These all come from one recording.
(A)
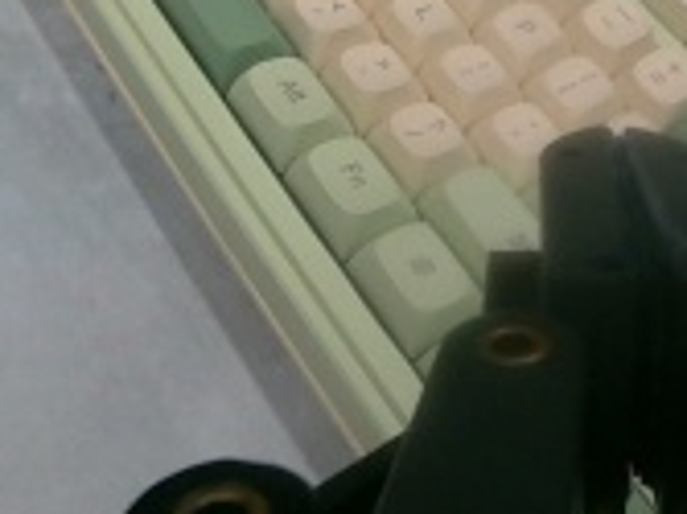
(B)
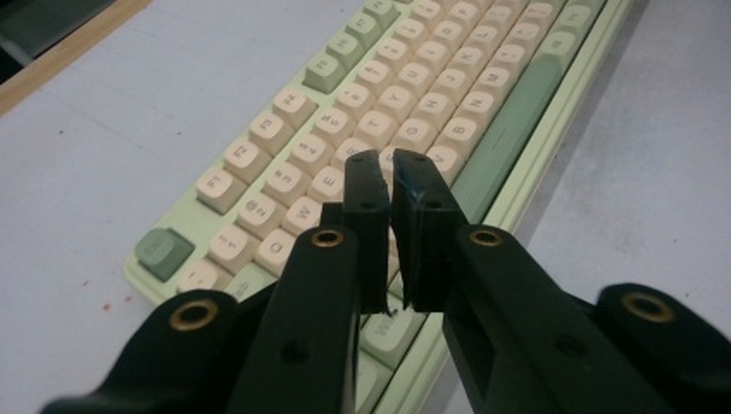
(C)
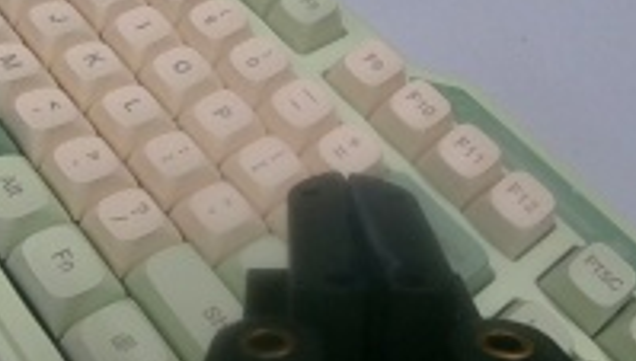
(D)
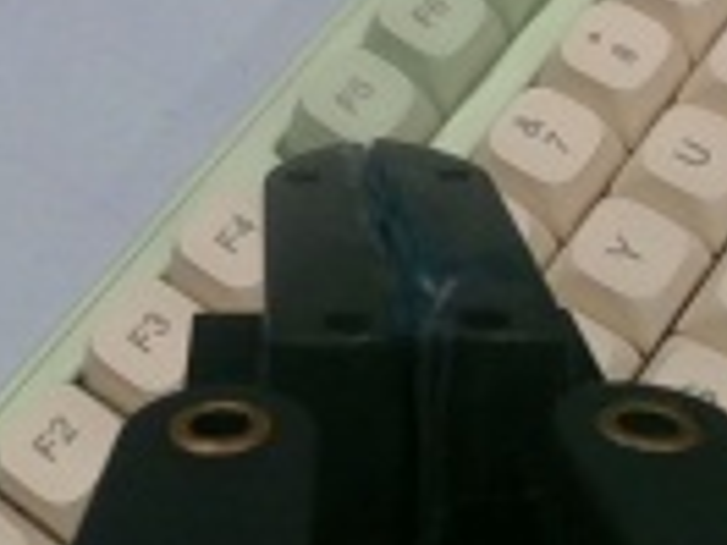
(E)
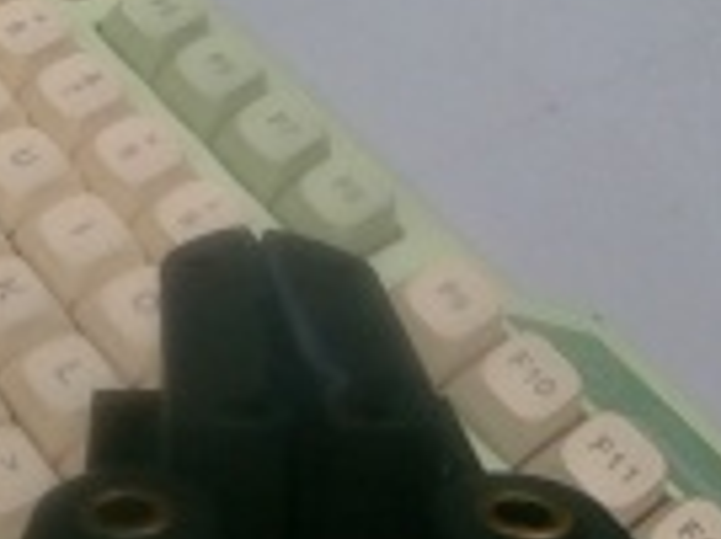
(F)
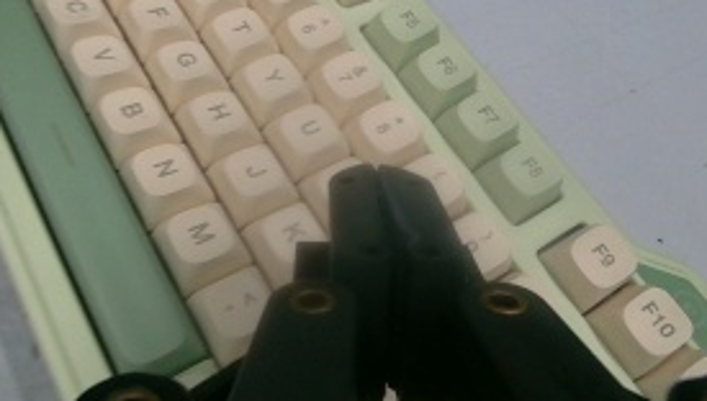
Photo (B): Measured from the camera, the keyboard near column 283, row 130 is 0.186 m away.
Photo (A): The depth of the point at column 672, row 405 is 0.078 m.
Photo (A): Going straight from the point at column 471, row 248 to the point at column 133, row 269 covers 0.069 m.
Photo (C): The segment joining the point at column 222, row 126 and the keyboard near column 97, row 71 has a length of 0.036 m.
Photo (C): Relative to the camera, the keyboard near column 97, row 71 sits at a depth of 0.182 m.
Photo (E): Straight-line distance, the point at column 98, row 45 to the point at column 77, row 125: 0.030 m.
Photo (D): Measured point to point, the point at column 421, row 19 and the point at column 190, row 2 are 0.084 m apart.
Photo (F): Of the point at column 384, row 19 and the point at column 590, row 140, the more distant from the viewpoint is the point at column 590, row 140.
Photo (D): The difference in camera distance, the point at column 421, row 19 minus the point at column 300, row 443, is 0.108 m.
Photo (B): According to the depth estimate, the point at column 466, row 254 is 0.073 m from the camera.
